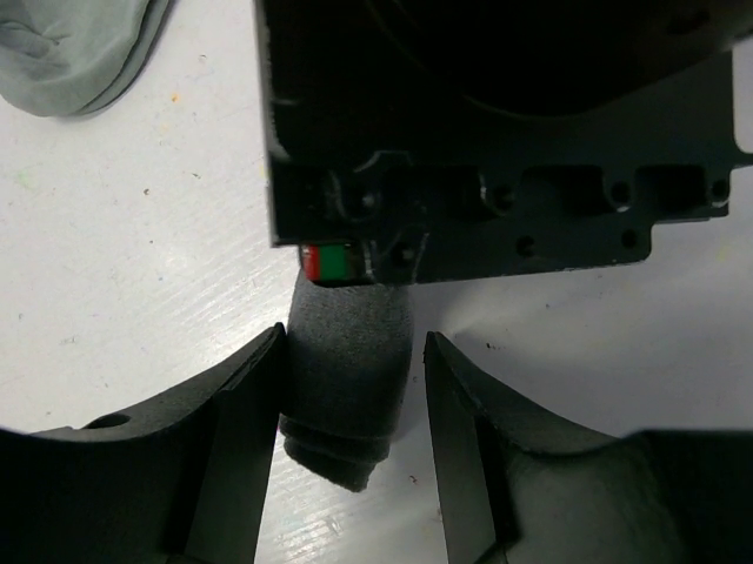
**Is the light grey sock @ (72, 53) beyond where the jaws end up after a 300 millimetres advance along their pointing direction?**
Nope

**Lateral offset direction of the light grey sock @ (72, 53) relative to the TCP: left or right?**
left

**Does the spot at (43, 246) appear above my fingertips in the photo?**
Yep

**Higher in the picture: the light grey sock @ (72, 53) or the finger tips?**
The light grey sock @ (72, 53)

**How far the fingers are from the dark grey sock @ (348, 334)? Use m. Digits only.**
0.013

